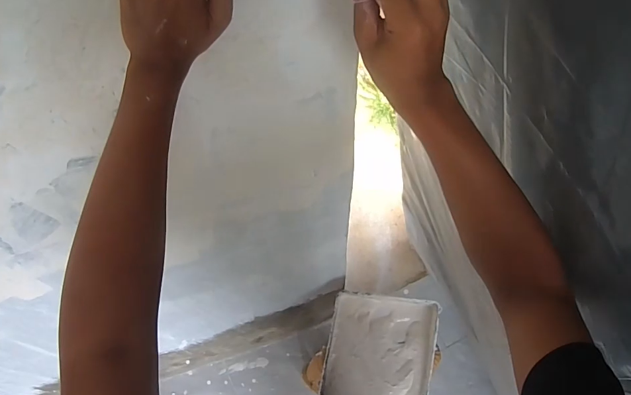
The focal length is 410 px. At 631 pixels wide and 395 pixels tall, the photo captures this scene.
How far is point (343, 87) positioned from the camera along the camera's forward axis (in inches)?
19.01

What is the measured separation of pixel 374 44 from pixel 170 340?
101.6 centimetres

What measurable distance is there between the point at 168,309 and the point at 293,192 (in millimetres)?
463

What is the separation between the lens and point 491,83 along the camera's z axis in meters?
0.366

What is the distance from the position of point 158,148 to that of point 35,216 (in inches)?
11.23

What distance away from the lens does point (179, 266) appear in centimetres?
70.6

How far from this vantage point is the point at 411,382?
3.174 ft

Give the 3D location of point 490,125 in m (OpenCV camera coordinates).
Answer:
(0.189, -0.074, 0.405)

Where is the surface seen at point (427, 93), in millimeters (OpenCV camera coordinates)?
(89, -81, 308)

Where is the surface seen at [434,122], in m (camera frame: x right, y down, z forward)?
(0.098, -0.060, 0.321)

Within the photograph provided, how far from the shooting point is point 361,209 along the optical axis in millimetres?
1782

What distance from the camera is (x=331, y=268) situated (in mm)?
981

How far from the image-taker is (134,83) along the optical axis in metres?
0.303

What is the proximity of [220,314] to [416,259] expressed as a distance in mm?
945

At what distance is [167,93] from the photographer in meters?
0.311

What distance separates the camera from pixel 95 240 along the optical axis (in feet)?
0.852
